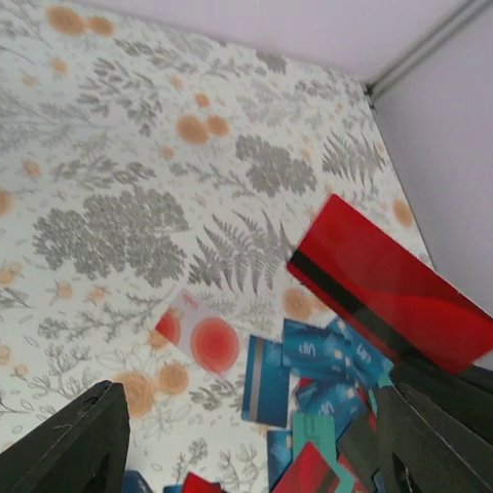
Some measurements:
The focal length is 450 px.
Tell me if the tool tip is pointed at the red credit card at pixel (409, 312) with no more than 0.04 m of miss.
Nope.
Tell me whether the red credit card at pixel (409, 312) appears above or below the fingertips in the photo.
Above.
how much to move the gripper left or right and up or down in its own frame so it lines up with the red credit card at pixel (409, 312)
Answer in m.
Right by 0.064 m, then down by 0.030 m.
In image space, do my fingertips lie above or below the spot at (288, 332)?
Below.
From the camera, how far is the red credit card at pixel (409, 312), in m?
0.181 m.
